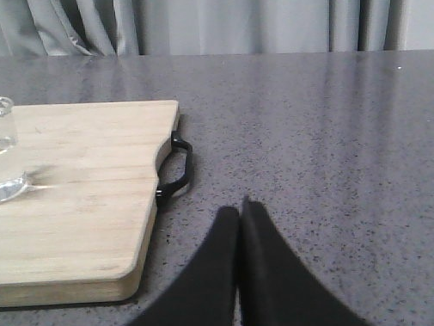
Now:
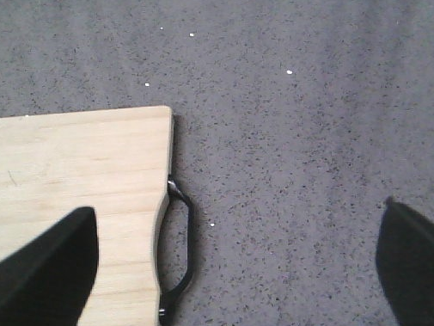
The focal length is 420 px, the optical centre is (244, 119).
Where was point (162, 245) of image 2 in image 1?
[162, 173]
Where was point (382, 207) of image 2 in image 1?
[358, 156]
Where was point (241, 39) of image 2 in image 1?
[241, 81]
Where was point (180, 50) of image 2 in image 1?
[188, 86]
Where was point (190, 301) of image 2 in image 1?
[184, 200]
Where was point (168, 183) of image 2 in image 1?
[172, 134]
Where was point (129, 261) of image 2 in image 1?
[133, 165]
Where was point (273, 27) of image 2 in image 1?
[268, 76]
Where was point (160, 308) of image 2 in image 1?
[157, 189]
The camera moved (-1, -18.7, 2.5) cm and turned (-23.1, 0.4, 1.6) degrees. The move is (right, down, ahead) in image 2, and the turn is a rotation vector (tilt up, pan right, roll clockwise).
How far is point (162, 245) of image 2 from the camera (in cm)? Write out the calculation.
In image 1: (162, 173)
Lens distortion: small
Corrected for the turn = (162, 173) rotated by (23.1, -0.4, -1.6) degrees = (156, 3)
Disparity in y = 3 - 245 = -242 px
Pixels from centre = 3 - 119 = -116 px
Depth = (focal length · move down - pixels from centre · move ahead) / disparity = (420 · (-18.7) - (-116) · 2.5) / (-242) = (-7854 - (-290)) / (-242) = -7564 / (-242) = 31.3 cm
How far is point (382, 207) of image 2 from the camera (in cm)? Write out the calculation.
In image 1: (358, 156)
Lens distortion: small
Corrected for the turn = (358, 156) rotated by (23.1, -0.4, -1.6) degrees = (359, -21)
Disparity in y = -21 - 207 = -228 px
Pixels from centre = -21 - 119 = -140 px
Depth = (focal length · move down - pixels from centre · move ahead) / disparity = (420 · (-18.7) - (-140) · 2.5) / (-228) = (-7854 - (-350)) / (-228) = -7504 / (-228) = 32.9 cm
